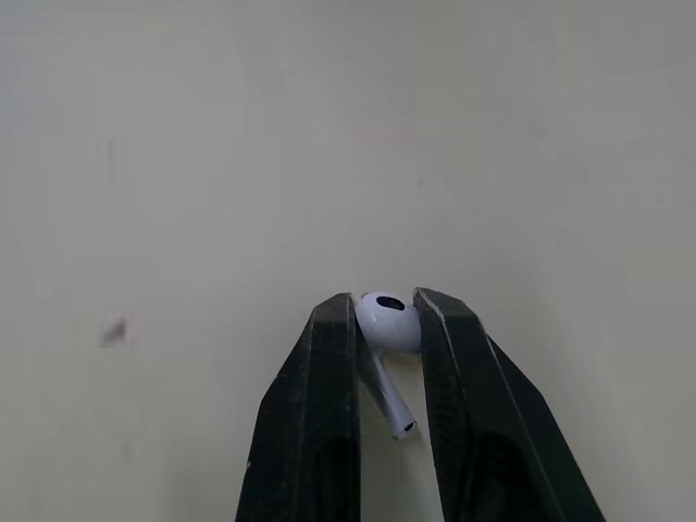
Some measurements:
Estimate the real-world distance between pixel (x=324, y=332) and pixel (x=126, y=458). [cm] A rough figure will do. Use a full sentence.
A string stretched from pixel (x=324, y=332) to pixel (x=126, y=458) would measure 5 centimeters.
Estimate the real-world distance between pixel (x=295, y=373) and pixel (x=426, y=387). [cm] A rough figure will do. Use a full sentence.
A string stretched from pixel (x=295, y=373) to pixel (x=426, y=387) would measure 3 centimeters.
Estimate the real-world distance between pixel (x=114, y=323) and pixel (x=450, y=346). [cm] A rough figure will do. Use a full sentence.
A string stretched from pixel (x=114, y=323) to pixel (x=450, y=346) would measure 8 centimeters.
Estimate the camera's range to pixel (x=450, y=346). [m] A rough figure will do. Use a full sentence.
Relative to the camera, pixel (x=450, y=346) sits at a depth of 0.07 meters.
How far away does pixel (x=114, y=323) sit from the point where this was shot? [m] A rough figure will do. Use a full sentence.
Pixel (x=114, y=323) lies at roughly 0.10 meters from the camera.
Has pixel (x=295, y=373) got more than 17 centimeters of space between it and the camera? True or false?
false
